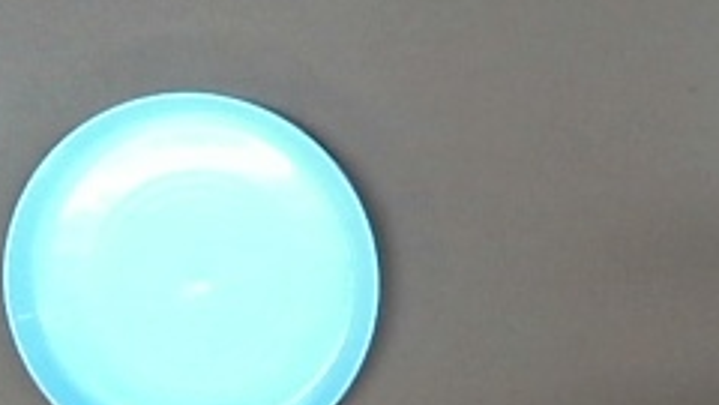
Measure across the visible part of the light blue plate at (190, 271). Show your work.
Actual size: about 18.7 cm
Edge pixels: (4, 280), (378, 280)
Apparent size = 378 - 4 = 374 px
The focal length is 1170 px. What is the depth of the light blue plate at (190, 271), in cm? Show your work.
Depth = focal length * actual size / apparent size = 1170 * 18.7 / 374 = 58.5 cm
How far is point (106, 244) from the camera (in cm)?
58.3
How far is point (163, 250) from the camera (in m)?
0.583
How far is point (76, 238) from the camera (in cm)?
58.3
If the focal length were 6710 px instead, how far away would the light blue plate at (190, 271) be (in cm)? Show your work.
Depth = focal length * actual size / apparent size = 6710 * 18.7 / 374 = 335.5 cm
